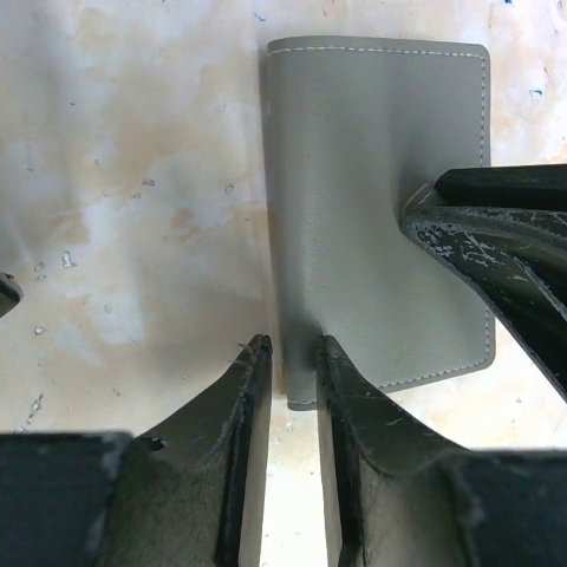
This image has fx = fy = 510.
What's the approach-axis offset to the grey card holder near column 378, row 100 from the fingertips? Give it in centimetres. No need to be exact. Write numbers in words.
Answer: six centimetres
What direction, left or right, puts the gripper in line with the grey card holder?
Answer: right
